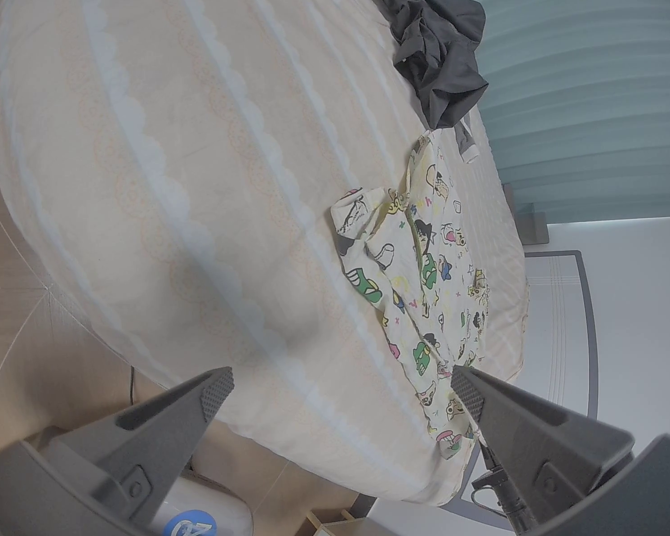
**Question:** Camera-to-spot at pixel <336, 174> range in mm? No need to be exact. Reply in plain English.
**Answer:** About 203 millimeters from the camera.

**Question:** is the spot at pixel <326, 229> further away than 110 millimeters from cam
(yes/no)
**Answer:** Yes

**Question:** How far away from the viewer does the spot at pixel <418, 464> sit in mm? No need to be exact. Reply in plain English.
**Answer:** I'd estimate 329 millimeters.

